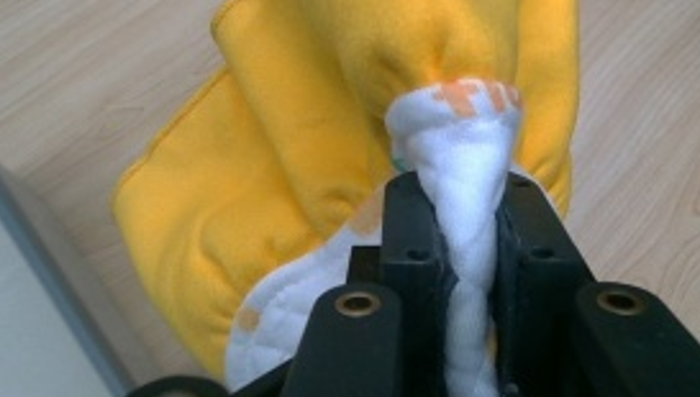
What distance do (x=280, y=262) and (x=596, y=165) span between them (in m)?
0.23

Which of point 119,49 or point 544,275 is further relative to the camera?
point 119,49

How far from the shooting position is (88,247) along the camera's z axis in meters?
0.32

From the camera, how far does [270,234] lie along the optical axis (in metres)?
0.16

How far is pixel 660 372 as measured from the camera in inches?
2.22

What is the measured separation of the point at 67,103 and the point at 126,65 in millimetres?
42

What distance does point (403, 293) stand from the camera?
0.256 feet

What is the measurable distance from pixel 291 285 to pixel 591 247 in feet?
0.73

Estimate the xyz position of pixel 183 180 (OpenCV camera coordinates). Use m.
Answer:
(-0.053, -0.006, 0.185)

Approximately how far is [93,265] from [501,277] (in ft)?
0.93

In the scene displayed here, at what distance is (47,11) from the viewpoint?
38.7 centimetres

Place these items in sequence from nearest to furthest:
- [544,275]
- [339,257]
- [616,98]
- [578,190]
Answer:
[544,275] < [339,257] < [578,190] < [616,98]

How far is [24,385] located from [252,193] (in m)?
0.21

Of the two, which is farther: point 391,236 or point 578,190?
point 578,190

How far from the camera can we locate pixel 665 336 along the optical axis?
0.06 meters

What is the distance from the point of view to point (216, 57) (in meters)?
0.36

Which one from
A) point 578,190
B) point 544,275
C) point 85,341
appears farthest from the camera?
point 578,190

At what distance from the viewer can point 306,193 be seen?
147 millimetres

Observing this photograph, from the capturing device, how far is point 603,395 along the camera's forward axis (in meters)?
0.06

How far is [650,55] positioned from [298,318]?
320 mm

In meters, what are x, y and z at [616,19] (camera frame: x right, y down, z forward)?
(0.177, -0.119, 0.352)

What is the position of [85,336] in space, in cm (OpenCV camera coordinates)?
(-9.5, 5.0, 21.2)

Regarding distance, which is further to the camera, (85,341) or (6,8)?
(6,8)
